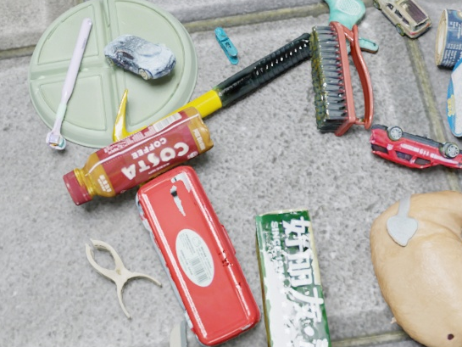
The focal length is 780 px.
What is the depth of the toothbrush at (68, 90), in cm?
100.2
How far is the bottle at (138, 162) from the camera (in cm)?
91.0
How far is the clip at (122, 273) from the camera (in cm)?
90.8
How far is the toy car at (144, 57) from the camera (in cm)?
98.8
